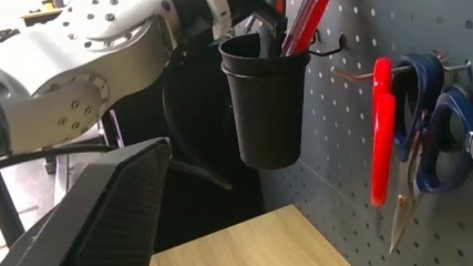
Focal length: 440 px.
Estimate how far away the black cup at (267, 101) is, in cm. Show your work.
Real span ≈ 6.4 cm
Edges: (232, 101), (302, 101)
Span in the image = 302 - 232 = 70 px
Distance = focal length * real span / span in the image = 440 * 6.4 / 70 = 40.2 cm
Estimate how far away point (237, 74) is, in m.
0.37
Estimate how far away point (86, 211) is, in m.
0.07
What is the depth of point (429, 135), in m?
0.26
